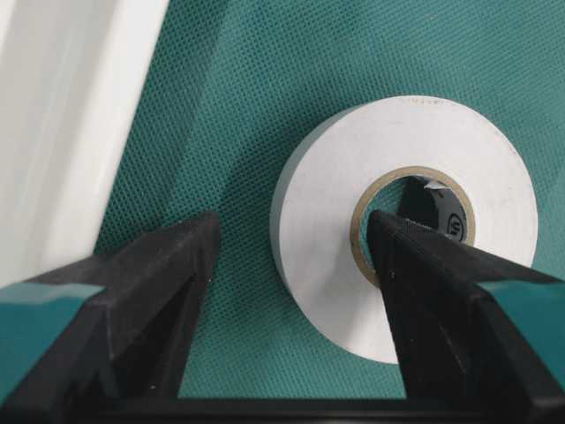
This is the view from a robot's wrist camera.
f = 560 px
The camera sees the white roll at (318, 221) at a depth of 5.8 inches.
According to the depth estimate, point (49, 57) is 5.6 inches from the camera.
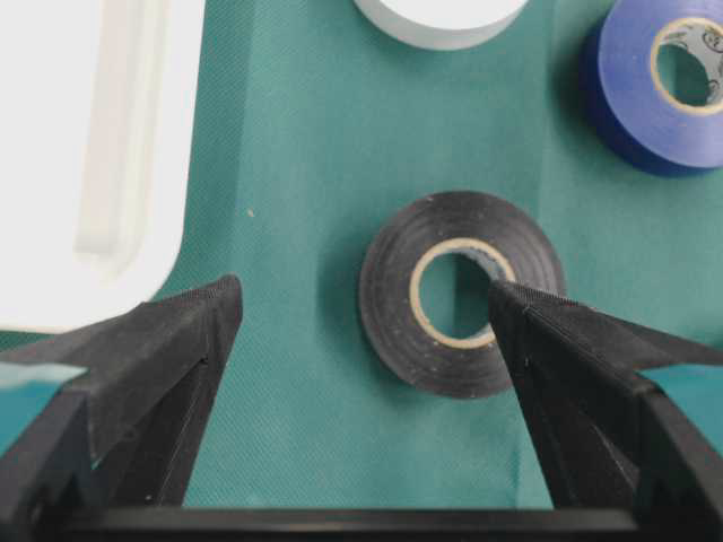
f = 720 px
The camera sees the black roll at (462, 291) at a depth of 10.2 inches.
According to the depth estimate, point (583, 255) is 10.4 inches from the camera.
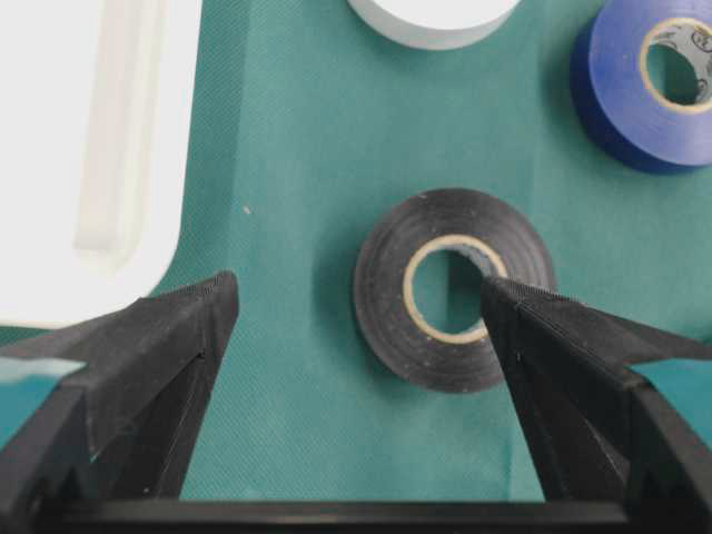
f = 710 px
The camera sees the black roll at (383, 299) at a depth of 9.4 inches.
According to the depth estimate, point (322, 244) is 10.0 inches from the camera.
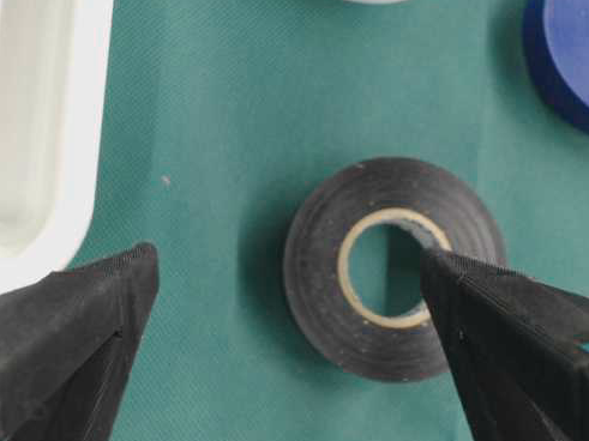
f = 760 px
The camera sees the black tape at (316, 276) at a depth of 9.2 inches.
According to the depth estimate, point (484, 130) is 10.4 inches from the camera.
